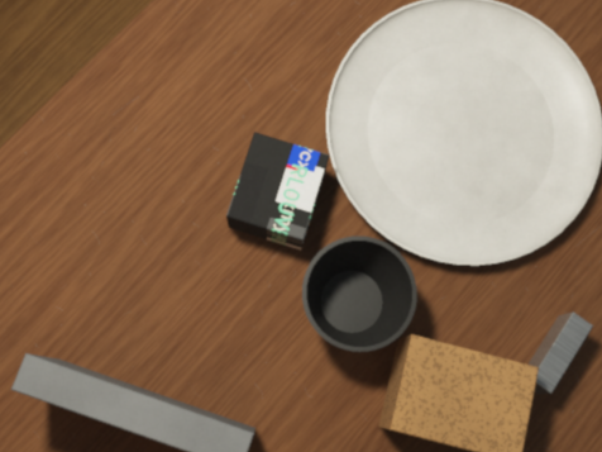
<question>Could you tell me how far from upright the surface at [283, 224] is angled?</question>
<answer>89°</answer>
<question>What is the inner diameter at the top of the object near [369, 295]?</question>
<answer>2.9 inches</answer>
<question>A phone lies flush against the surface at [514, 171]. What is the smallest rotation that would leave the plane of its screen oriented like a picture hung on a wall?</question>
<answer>90°</answer>
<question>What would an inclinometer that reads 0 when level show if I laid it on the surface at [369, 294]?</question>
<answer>0°</answer>
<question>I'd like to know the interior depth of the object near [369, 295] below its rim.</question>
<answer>2.4 inches</answer>
